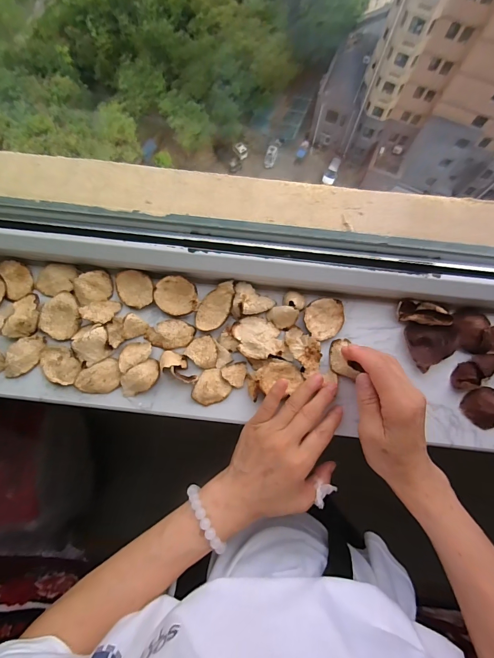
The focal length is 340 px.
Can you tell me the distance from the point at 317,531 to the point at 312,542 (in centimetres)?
3.8

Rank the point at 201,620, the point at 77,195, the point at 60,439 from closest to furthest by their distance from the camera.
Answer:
the point at 201,620, the point at 77,195, the point at 60,439

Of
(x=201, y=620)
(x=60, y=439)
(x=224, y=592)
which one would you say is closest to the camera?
(x=201, y=620)

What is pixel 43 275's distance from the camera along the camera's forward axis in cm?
39.7

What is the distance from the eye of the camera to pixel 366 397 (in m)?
0.320

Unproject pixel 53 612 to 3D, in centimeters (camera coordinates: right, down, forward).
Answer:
(-16.9, 24.8, 30.0)

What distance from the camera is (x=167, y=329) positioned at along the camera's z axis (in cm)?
38.1

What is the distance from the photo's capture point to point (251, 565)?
0.351 meters

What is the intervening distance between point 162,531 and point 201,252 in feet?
0.918

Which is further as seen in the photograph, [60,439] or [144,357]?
[60,439]

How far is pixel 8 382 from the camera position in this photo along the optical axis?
1.240ft

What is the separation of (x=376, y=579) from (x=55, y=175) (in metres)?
0.627

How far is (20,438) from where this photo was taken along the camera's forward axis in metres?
0.788

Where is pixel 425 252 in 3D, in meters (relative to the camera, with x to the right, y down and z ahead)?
(0.192, -0.082, 0.369)

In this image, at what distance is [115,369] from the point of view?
0.377 m

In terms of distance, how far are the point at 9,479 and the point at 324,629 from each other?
79.3cm

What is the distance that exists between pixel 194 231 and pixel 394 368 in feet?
0.815

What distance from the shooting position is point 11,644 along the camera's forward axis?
0.270m

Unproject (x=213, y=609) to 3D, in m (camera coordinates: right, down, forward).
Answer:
(-0.025, 0.213, 0.260)

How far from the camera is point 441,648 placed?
0.293 metres

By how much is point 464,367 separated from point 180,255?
33.1cm

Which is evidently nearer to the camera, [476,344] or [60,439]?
[476,344]
